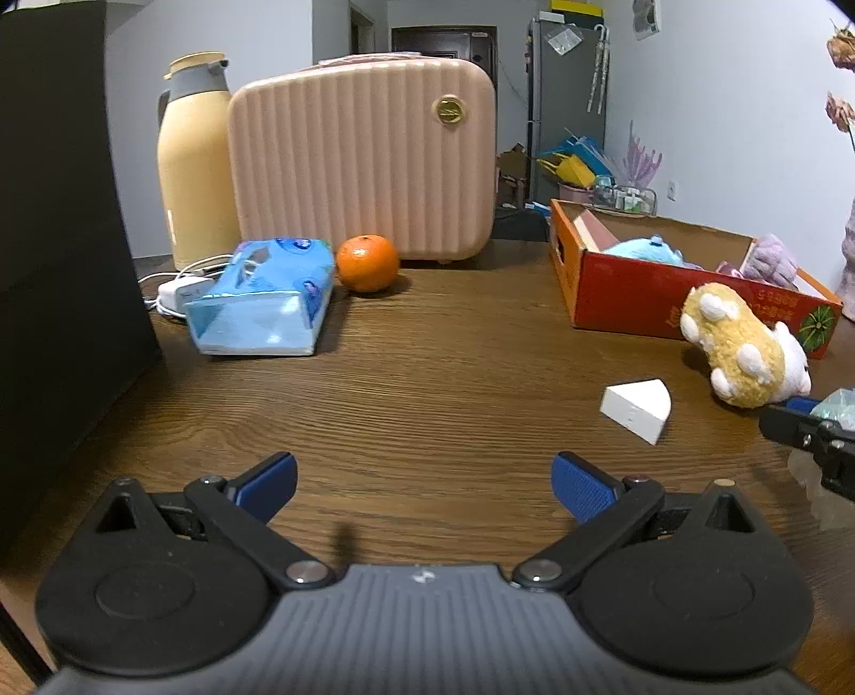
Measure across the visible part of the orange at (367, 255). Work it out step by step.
Actual size ≈ 5.8 cm
Endpoints: (366, 234), (369, 293)
Size in the image = √((369 − 366)² + (293 − 234)²) = 59 px
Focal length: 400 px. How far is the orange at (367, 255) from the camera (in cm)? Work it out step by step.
Distance = focal length × actual size ÷ size in the image = 400 × 5.8 ÷ 59 = 39.3 cm
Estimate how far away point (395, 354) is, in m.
0.298
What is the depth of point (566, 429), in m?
0.227
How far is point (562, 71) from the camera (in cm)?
216.2
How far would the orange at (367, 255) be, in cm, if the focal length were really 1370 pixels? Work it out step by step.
Distance = focal length × actual size ÷ size in the image = 1370 × 5.8 ÷ 59 = 134.7 cm
